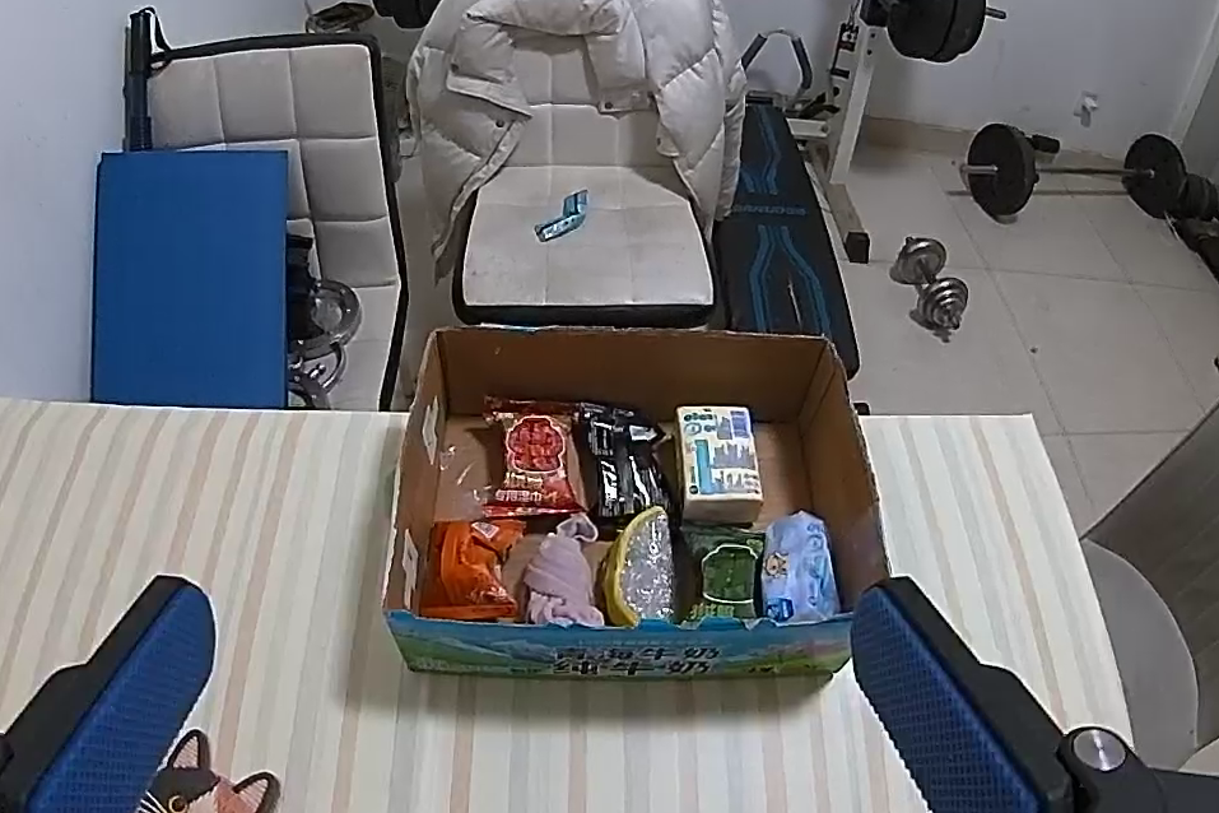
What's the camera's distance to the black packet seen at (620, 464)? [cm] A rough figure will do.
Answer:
63 cm.
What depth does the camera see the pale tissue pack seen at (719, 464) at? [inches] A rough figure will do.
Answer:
23 in.
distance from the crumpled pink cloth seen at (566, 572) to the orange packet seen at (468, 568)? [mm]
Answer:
69 mm.
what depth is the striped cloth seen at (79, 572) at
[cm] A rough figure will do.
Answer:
57 cm.
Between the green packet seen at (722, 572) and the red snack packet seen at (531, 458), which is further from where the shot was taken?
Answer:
The red snack packet.
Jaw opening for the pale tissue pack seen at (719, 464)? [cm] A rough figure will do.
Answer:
6 cm.
